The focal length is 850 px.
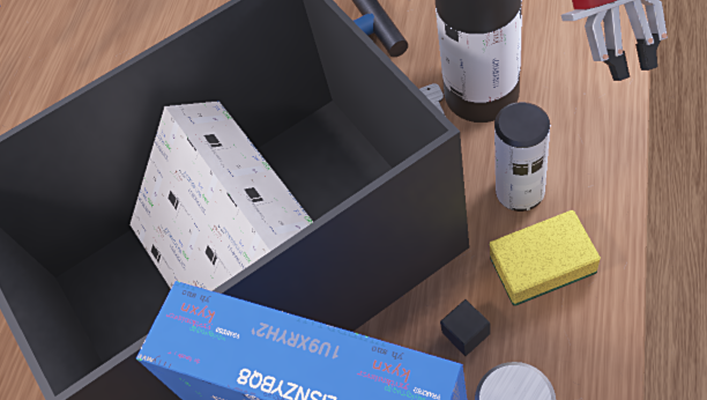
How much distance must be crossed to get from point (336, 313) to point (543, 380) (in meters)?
0.215

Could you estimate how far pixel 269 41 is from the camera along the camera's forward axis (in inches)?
34.57

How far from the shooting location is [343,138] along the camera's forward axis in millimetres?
983

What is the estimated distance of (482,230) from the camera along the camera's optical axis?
2.955 feet

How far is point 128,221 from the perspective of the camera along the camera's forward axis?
3.127 ft

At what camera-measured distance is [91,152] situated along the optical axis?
846 millimetres

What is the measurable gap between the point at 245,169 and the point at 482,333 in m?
0.276

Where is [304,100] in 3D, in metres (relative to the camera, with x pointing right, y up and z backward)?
(-0.056, 0.115, -0.980)

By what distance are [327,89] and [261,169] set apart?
0.212 metres

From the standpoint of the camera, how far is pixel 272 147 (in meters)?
0.992

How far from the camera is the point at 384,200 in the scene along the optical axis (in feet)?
2.336

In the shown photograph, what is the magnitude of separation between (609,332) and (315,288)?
11.73 inches

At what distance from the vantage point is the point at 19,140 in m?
0.784

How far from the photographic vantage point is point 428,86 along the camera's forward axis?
100.1 cm

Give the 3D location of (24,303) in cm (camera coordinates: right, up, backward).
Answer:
(-27.9, -8.8, -74.3)

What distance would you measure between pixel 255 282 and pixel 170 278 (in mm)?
222

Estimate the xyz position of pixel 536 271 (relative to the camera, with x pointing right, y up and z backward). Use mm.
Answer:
(180, -70, -830)
